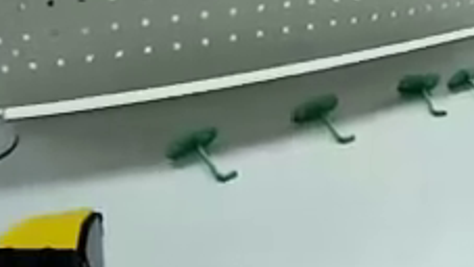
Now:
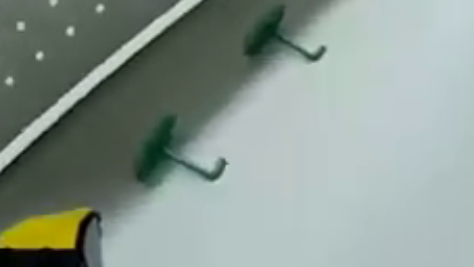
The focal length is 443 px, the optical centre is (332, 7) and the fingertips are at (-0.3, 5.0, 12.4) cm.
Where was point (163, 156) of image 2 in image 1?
[195, 151]
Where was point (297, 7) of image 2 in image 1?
[349, 106]
